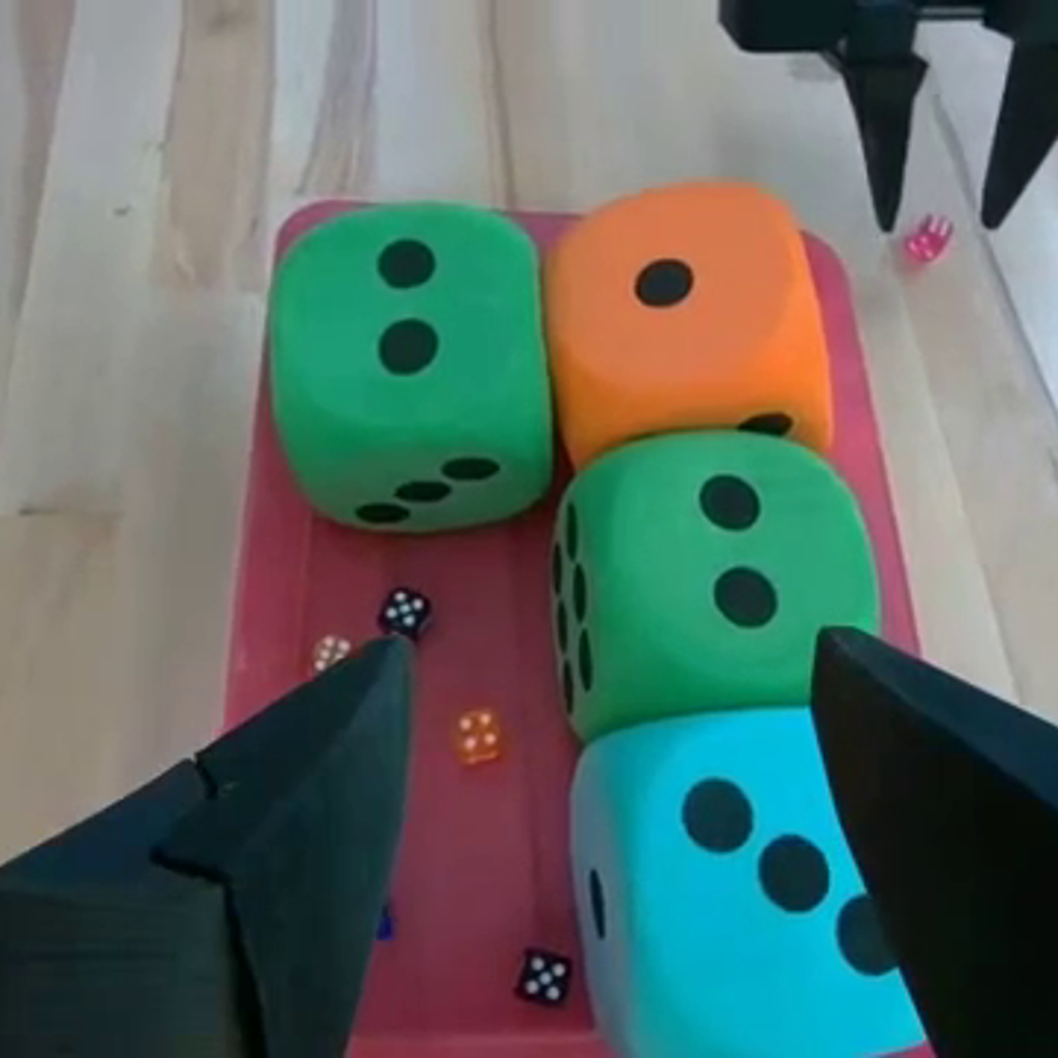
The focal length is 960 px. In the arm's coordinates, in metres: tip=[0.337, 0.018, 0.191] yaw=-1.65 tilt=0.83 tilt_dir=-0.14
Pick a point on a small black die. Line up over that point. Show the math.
Small black die: at (542, 985)
Spot straight below the gripper: (531, 888)
Gap right in the picture ≈ 0.003 m
Gap up in the picture ≈ -0.027 m
Picture right, in the arm's axes = (cos(yaw), sin(yaw)) = (cos(-1.65), sin(-1.65)) = (-0.079, -0.997)
Picture up, in the arm's axes = (-sin(yaw), cos(yaw)) = (0.997, -0.079)
Move = gap right * picture right + gap up * picture up = 0.003 * (-0.079, -0.997) + (-0.027) * (0.997, -0.079) = (-0.027, -0.001) m
Goal = tip + move = (0.337, 0.018) + (-0.027, -0.001) = (0.310, 0.017) m
Distance to move = sqrt((-0.027)^2 + (-0.001)^2) = 0.027 m
Lined up already (within 0.02 m)? 0.027 >= 0.02, so no
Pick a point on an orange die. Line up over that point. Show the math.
Orange die: at (686, 339)
Spot straight below the gripper: (531, 888)
Gap right in the picture ≈ 0.036 m
Gap up in the picture ≈ 0.136 m
Picture right, in the arm's axes = (cos(yaw), sin(yaw)) = (cos(-1.65), sin(-1.65)) = (-0.079, -0.997)
Picture up, in the arm's axes = (-sin(yaw), cos(yaw)) = (0.997, -0.079)
Move = gap right * picture right + gap up * picture up = 0.036 * (-0.079, -0.997) + 0.136 * (0.997, -0.079) = (0.133, -0.047) m
Goal = tip + move = (0.337, 0.018) + (0.133, -0.047) = (0.470, -0.029) m
Distance to move = sqrt(0.133^2 + (-0.047)^2) = 0.141 m
Lined up already (within 0.02 m)? 0.141 >= 0.02, so no
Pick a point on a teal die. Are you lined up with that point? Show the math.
Teal die: at (739, 959)
Spot straight below the gripper: (531, 888)
Gap right in the picture ≈ 0.042 m
Gap up in the picture ≈ -0.023 m
Picture right, in the arm's axes = (cos(yaw), sin(yaw)) = (cos(-1.65), sin(-1.65)) = (-0.079, -0.997)
Picture up, in the arm's axes = (-sin(yaw), cos(yaw)) = (0.997, -0.079)
Move = gap right * picture right + gap up * picture up = 0.042 * (-0.079, -0.997) + (-0.023) * (0.997, -0.079) = (-0.026, -0.040) m
Goal = tip + move = (0.337, 0.018) + (-0.026, -0.040) = (0.311, -0.022) m
Distance to move = sqrt((-0.026)^2 + (-0.040)^2) = 0.048 m
Lined up (within 0.02 m)? 0.048 >= 0.02, so no
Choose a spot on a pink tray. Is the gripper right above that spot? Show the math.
Pink tray: at (477, 886)
Spot straight below the gripper: (531, 888)
Gap right in the picture ≈ -0.017 m
Gap up in the picture ≈ 0.001 m
Picture right, in the arm's axes = (cos(yaw), sin(yaw)) = (cos(-1.65), sin(-1.65)) = (-0.079, -0.997)
Picture up, in the arm's axes = (-sin(yaw), cos(yaw)) = (0.997, -0.079)
Move = gap right * picture right + gap up * picture up = -0.017 * (-0.079, -0.997) + 0.001 * (0.997, -0.079) = (0.002, 0.017) m
Goal = tip + move = (0.337, 0.018) + (0.002, 0.017) = (0.339, 0.035) m
Distance to move = sqrt(0.002^2 + 0.017^2) = 0.017 m
Lined up (within 0.02 m)? 0.017 < 0.02, so yes
